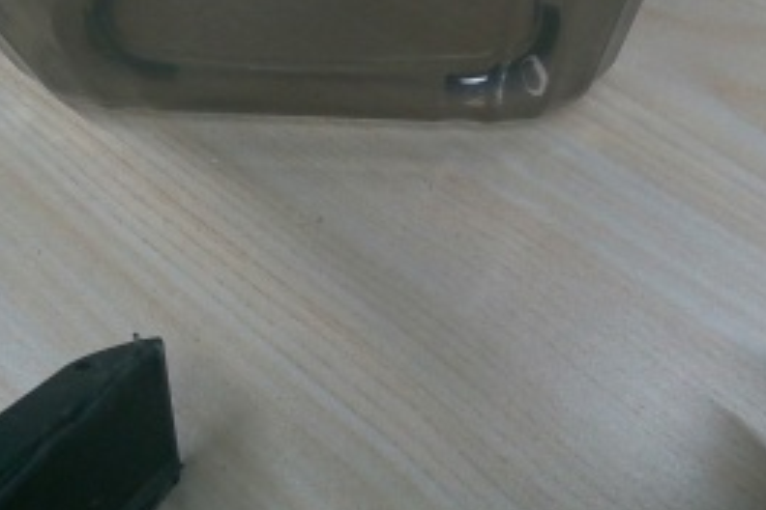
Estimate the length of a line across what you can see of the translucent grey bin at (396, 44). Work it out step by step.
Physical size ≈ 13.6 cm
Opposite edges: (7, 46), (619, 46)
Size in the image = 619 - 7 = 612 px
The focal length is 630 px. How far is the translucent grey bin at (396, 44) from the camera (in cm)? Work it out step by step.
Depth = focal length · physical size / size in the image = 630 · 13.6 / 612 = 14.0 cm
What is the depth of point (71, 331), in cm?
10.9
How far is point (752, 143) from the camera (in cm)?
12.8
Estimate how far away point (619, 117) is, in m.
0.131
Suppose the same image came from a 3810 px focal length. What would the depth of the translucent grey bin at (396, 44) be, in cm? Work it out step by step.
Depth = focal length · physical size / size in the image = 3810 · 13.6 / 612 = 84.7 cm
